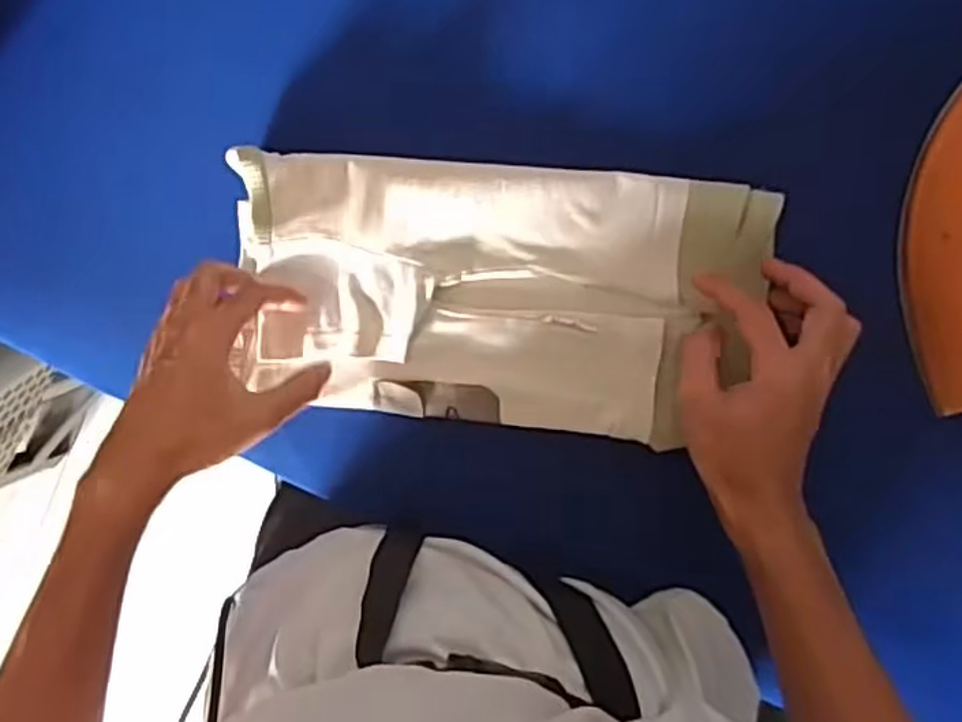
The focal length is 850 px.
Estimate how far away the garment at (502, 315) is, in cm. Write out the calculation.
Edge pixels: (237, 237), (764, 290)
Actual size ≈ 33.3 cm
Size in the image = √((764 − 237)² + (290 − 237)²) = 530 px
Depth = focal length × actual size / size in the image = 850 × 33.3 / 530 = 53.4 cm
